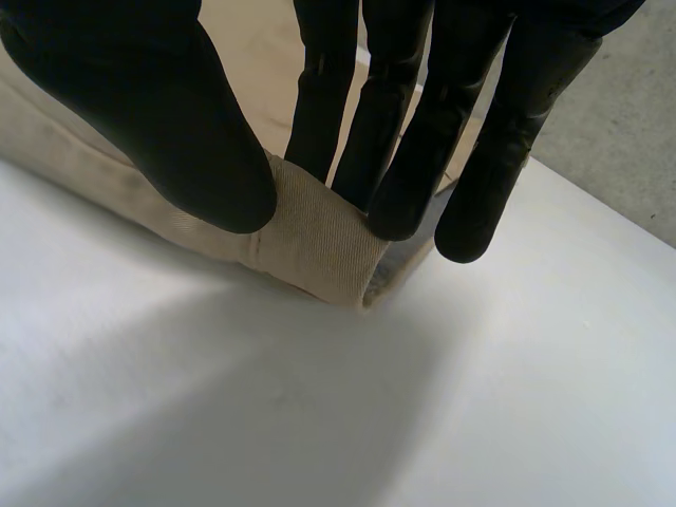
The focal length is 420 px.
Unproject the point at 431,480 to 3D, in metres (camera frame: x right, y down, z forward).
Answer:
(0.030, 0.070, 0.126)

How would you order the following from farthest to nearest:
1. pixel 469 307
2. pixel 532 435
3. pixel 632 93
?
pixel 632 93 → pixel 469 307 → pixel 532 435

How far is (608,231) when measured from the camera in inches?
16.90

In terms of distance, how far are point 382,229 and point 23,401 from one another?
0.10 m

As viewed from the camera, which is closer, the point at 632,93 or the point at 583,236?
the point at 583,236

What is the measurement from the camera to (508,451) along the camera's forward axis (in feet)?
0.48

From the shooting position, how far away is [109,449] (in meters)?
0.10

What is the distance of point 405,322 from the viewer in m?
0.18

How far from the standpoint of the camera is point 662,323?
297mm

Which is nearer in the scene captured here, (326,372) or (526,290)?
(326,372)

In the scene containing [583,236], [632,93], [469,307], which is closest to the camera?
[469,307]

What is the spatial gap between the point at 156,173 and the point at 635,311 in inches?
13.16

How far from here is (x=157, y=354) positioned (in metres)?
0.12

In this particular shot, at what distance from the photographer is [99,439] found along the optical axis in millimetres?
98

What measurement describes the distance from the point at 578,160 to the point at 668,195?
0.351 feet

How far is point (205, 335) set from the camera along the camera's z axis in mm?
132

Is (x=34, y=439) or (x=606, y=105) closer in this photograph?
(x=34, y=439)

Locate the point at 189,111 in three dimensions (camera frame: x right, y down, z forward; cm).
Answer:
(-2.4, -2.3, 6.8)

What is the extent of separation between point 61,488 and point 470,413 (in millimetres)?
128

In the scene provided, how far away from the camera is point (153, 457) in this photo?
3.92 inches

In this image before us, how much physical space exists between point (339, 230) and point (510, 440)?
10.2 cm

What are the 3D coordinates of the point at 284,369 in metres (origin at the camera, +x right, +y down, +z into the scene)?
(-0.016, 0.039, 0.135)

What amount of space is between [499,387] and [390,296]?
0.06 meters
